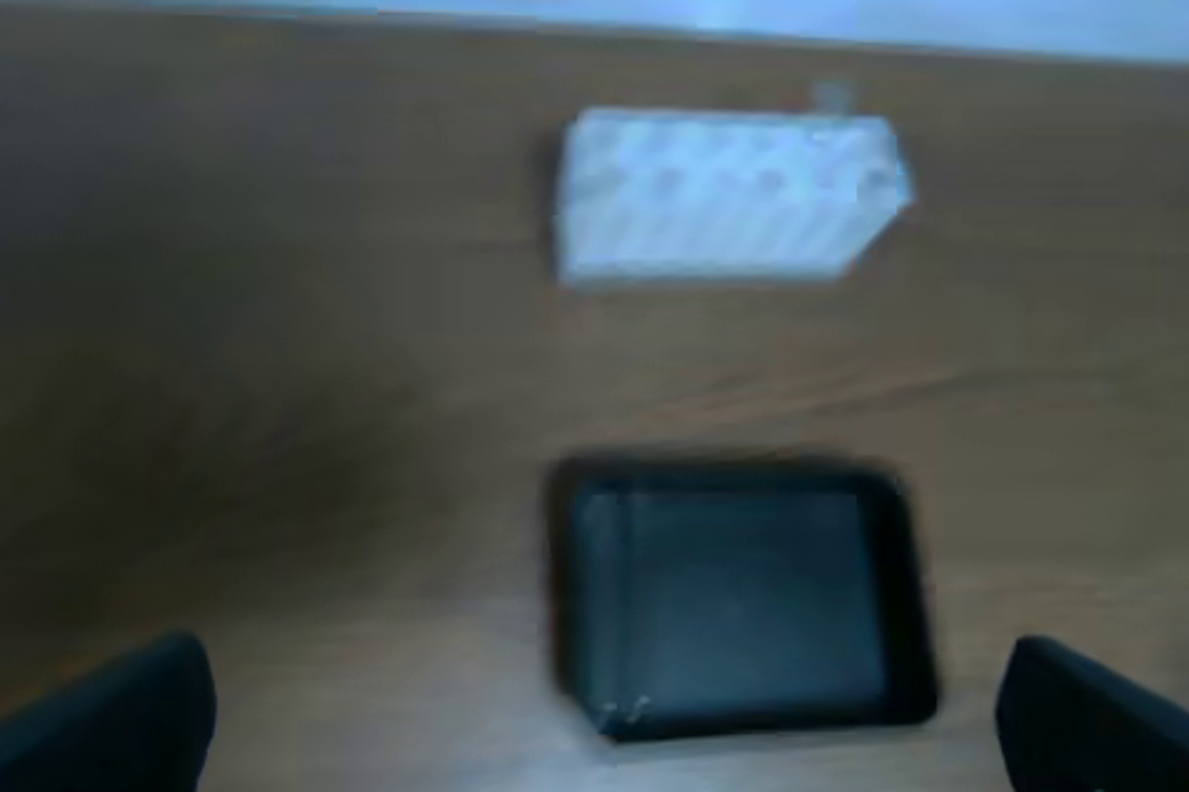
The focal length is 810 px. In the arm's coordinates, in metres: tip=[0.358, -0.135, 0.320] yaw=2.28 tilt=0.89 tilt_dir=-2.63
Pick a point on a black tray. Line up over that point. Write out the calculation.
Black tray: pixel (735, 583)
Where the gripper would land: (485, 711)
Offset right in the image ≈ 0.128 m
Offset up in the image ≈ 0.069 m
Image right, in the arm's axes = (cos(yaw), sin(yaw)) = (cos(2.28), sin(2.28)) = (-0.651, 0.759)
Image up, in the arm's axes = (-sin(yaw), cos(yaw)) = (-0.759, -0.651)
Move = offset right × image right + offset up × image up = 0.128 × (-0.651, 0.759) + 0.069 × (-0.759, -0.651) = (-0.136, 0.052) m
New position = tip + move = (0.358, -0.135) + (-0.136, 0.052) = (0.222, -0.083) m
Length of the move = √((-0.136)² + 0.052²) = 0.146 m
Lined up before moving (within 0.02 m)? 0.146 ≥ 0.02, so no
